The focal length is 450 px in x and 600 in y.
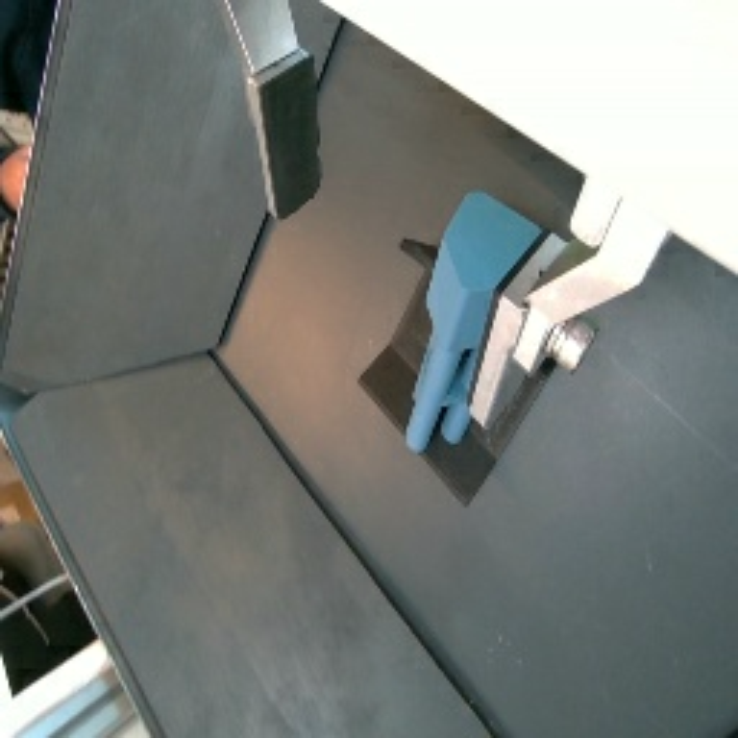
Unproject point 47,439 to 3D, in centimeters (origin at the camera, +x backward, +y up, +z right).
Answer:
(-48.5, -5.8, -34.1)

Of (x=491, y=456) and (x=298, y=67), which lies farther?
(x=491, y=456)

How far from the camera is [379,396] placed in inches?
15.04

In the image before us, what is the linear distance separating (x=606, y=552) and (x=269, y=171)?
0.325 meters

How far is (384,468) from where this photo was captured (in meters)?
0.426

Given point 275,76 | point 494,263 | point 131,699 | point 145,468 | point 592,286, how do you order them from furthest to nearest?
point 145,468
point 131,699
point 494,263
point 275,76
point 592,286

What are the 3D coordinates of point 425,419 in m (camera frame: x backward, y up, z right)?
(-0.330, -0.028, 0.047)

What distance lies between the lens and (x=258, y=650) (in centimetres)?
40.8

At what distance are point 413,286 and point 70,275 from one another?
1.163 feet

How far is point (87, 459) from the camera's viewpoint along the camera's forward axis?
1.564 ft

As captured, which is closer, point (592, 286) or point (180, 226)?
point (592, 286)

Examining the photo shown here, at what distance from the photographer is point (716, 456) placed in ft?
0.984

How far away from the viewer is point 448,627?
407 mm

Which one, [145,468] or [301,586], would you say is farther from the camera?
[145,468]

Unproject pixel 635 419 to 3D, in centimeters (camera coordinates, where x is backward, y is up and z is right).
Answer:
(-32.2, -2.7, 19.8)

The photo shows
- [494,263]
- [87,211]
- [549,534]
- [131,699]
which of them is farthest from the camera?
[87,211]

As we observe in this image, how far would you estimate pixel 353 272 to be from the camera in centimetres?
42.6

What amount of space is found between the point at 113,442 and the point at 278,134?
432mm

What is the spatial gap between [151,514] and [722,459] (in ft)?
1.592

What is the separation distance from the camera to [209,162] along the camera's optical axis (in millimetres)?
436

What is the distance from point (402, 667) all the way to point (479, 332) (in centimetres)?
26.2

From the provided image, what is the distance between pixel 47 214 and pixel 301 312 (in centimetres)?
25.8

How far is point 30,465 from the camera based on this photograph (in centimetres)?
47.5
